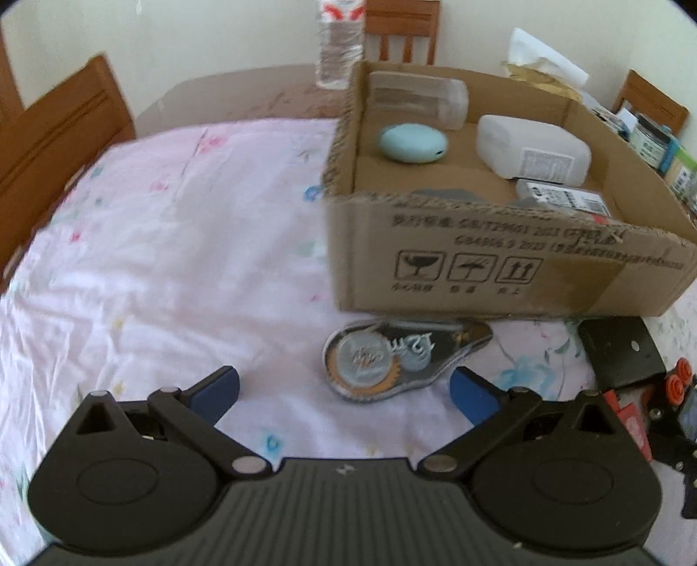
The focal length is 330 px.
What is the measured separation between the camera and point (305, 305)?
0.176 metres

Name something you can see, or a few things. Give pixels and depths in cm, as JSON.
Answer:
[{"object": "pink cloth", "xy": [152, 243], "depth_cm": 20.2}, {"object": "box", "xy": [500, 270], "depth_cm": 13.4}]

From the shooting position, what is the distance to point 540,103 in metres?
0.265

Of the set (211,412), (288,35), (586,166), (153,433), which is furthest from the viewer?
(288,35)

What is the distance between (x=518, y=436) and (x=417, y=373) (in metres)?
0.073

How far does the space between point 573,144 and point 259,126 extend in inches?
11.78

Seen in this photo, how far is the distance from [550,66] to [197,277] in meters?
0.532

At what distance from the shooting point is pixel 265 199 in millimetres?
230

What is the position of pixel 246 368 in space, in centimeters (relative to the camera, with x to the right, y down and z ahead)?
(-4.9, 3.8, 15.3)

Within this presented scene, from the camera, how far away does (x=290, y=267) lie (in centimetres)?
19.1

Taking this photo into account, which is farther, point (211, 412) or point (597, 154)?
point (597, 154)

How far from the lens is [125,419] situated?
0.068 meters

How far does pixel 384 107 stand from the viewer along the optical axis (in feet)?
0.874

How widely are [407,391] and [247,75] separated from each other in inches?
22.25

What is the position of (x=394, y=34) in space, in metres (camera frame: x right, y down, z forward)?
(0.171, -0.888, 0.844)

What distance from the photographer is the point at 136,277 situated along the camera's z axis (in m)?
0.184

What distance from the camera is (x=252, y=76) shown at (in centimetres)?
45.2

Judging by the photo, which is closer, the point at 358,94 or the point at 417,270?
the point at 417,270
